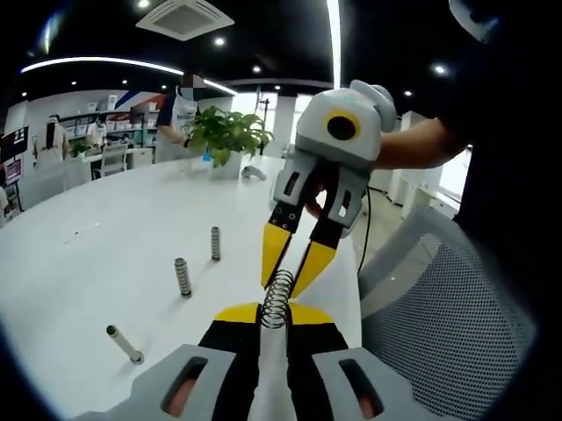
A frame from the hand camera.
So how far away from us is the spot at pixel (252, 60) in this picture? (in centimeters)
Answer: 312.2
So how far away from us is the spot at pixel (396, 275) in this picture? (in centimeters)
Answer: 24.3
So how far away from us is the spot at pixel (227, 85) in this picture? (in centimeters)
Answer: 421.5
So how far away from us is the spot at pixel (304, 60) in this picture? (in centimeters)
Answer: 296.3
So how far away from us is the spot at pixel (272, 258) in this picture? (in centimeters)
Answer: 13.4
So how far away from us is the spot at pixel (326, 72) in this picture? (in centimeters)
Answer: 326.3
